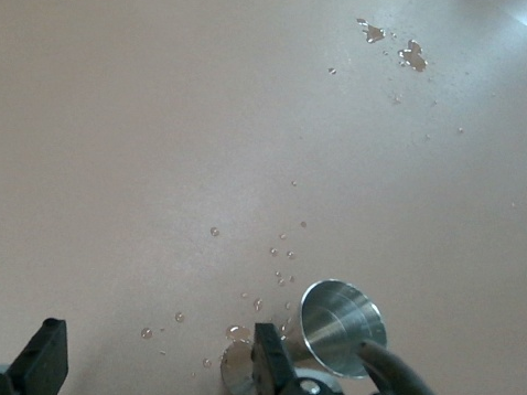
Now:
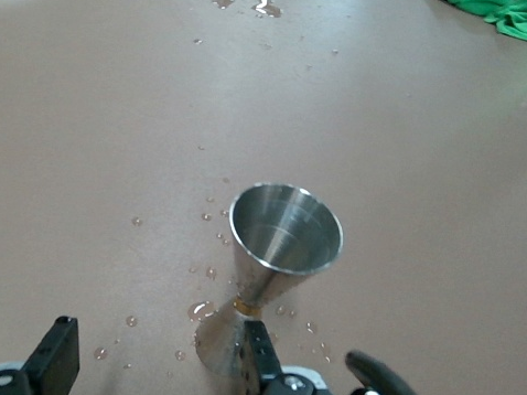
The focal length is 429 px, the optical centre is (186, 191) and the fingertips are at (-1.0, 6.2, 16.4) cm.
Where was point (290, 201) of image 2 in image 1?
[357, 303]
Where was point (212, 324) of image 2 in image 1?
[243, 351]
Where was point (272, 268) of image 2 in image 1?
[310, 351]
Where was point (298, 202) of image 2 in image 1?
[362, 309]
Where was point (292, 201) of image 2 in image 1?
[358, 305]
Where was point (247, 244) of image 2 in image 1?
[304, 315]
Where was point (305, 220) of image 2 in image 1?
[362, 327]
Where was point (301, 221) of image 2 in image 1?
[358, 326]
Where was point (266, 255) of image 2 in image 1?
[313, 334]
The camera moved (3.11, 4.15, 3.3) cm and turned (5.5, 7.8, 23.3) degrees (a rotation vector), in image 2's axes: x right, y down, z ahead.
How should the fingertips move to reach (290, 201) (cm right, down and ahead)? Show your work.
Match in image 1: (357, 303)
Lens distortion: small
Without the rotation = (357, 303) rotated by (-5.5, -7.8, -23.3) degrees = (334, 276)
Shift in y = 276 - 201 = 75 px
Pixels from centre = 276 - 191 = 85 px
Depth = (focal length * move down - pixels from centre * move ahead) / shift = (429 * 4.15 - 85 * 3.3) / 75 = (1780.35 - 280.5) / 75 = 1499.85 / 75 = 20.0 cm
Right of the camera = (x - centre x) * depth / focal length = (290 - 186) * 20.0 / 429 = 4.8 cm
Down from the camera = (y - centre y) * depth / focal length = (201 - 191) * 20.0 / 429 = 0.5 cm
From the fingertips = (right, down, depth) - fingertips = (4.8, 0.5, 20.0) - (-1.0, 6.2, 16.4) = (5.8, -5.7, 3.6) cm
If I closed now, would that point be between the fingertips? no
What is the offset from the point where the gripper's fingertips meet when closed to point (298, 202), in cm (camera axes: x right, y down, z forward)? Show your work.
Match in image 1: (362, 309)
Lens distortion: small
Without the rotation = (362, 309) rotated by (-5.5, -7.8, -23.3) degrees = (340, 280)
Shift in y = 280 - 202 = 78 px
Pixels from centre = 280 - 191 = 89 px
Depth = (focal length * move down - pixels from centre * move ahead) / shift = (429 * 4.15 - 89 * 3.3) / 78 = (1780.35 - 293.7) / 78 = 1486.65 / 78 = 19.1 cm
Right of the camera = (x - centre x) * depth / focal length = (298 - 186) * 19.1 / 429 = 5.0 cm
Down from the camera = (y - centre y) * depth / focal length = (202 - 191) * 19.1 / 429 = 0.5 cm
From the fingertips = (right, down, depth) - fingertips = (5.0, 0.5, 19.1) - (-1.0, 6.2, 16.4) = (6.0, -5.7, 2.7) cm
If I closed now, would that point be between the fingertips? no
